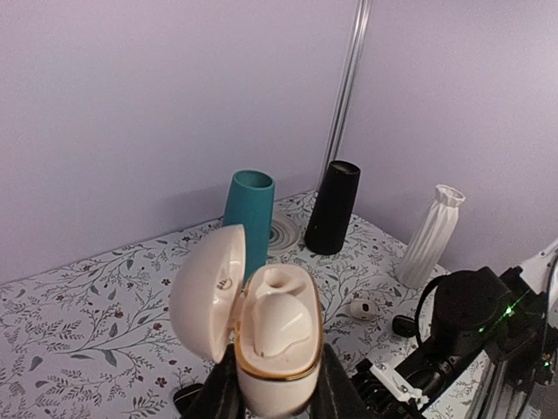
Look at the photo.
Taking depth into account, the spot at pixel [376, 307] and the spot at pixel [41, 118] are 0.691 m apart.
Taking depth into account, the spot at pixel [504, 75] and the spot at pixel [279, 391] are 0.813 m apart.
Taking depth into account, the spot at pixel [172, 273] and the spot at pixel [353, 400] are 0.553 m apart.
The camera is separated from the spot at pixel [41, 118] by 0.367 m.
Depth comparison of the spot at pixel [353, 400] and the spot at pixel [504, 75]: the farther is the spot at pixel [504, 75].
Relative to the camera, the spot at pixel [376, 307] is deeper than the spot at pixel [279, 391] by 0.473 m.
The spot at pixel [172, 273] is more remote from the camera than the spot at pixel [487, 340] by 0.326 m.
